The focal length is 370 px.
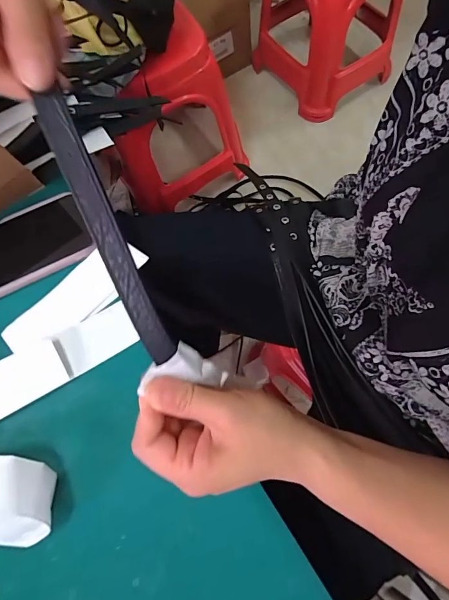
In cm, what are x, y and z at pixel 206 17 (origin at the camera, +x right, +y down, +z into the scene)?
(-6.0, -93.1, 113.1)

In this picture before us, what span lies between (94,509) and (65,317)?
16.9cm

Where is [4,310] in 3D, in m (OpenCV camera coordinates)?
(-0.221, 0.007, 0.404)

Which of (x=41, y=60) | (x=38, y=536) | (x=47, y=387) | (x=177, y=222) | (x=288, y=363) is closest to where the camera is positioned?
(x=41, y=60)

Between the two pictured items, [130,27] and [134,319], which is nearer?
[134,319]

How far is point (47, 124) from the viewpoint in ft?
0.687

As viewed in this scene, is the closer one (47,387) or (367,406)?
(47,387)

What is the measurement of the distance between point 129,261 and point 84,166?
2.36 inches

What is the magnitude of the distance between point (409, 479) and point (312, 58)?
118.4 cm

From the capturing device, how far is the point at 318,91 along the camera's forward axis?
3.856ft

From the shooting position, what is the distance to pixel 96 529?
34.4cm

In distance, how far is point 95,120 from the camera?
461mm

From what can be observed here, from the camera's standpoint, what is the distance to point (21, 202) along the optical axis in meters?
0.437

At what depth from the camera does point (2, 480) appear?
0.318m

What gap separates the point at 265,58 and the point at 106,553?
57.84 inches

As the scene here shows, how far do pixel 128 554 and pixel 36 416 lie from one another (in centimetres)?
13.9

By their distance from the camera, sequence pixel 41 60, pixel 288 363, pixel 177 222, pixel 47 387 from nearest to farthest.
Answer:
pixel 41 60, pixel 47 387, pixel 177 222, pixel 288 363

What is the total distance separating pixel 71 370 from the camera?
0.375 m

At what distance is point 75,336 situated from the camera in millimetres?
382

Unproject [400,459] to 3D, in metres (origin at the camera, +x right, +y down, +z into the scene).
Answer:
(0.131, 0.116, 0.284)

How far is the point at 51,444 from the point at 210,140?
1094 millimetres

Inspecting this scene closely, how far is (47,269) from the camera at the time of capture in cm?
40.3
